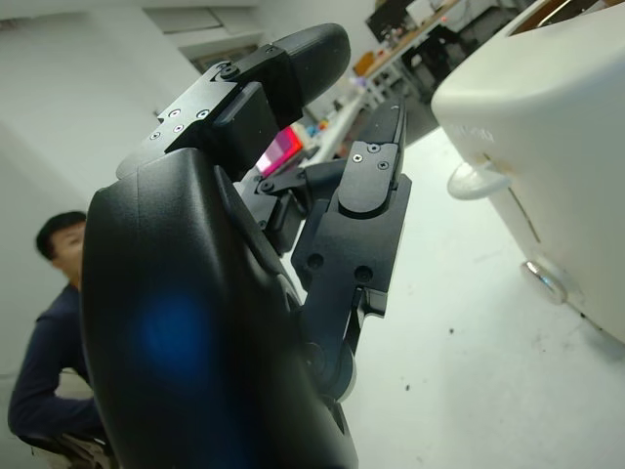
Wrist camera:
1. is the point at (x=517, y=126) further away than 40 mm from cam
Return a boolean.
True
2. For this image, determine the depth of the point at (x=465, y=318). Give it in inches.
10.2 in.
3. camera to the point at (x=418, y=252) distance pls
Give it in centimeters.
36.1 cm.
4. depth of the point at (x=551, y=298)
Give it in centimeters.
18.1 cm.
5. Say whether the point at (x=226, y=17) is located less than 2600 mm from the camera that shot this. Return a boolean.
False
